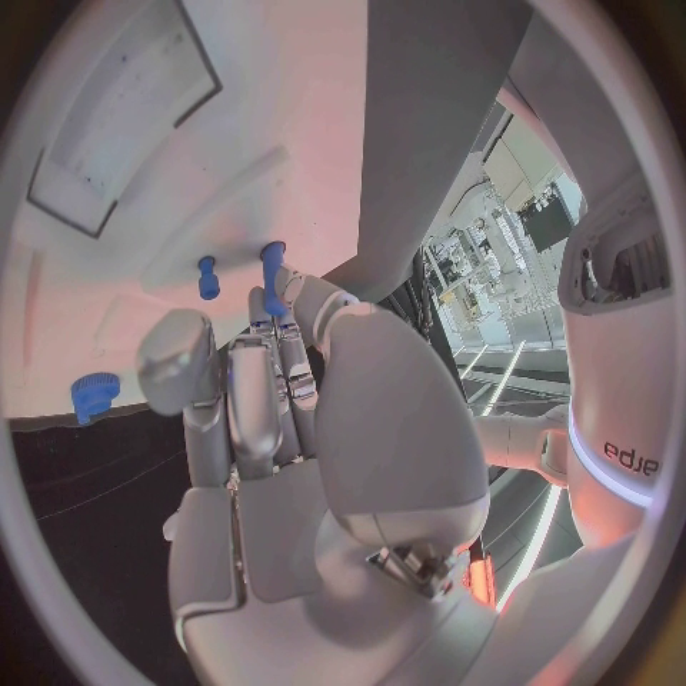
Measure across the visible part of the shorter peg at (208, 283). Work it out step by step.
Actual size ~ 2.4 cm
Opposite edges: (207, 256), (209, 299)
Apparent size = sqrt((209 - 207)**2 + (299 - 256)**2) = 43 px
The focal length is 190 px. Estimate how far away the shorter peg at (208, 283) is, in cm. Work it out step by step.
Distance from the camera = focal length * actual size / apparent size = 190 * 2.4 / 43 = 10.6 cm
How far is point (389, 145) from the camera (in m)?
0.109
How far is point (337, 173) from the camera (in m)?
0.112
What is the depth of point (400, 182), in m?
0.153
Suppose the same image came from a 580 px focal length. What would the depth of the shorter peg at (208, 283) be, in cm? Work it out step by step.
Distance from the camera = focal length * actual size / apparent size = 580 * 2.4 / 43 = 32.4 cm
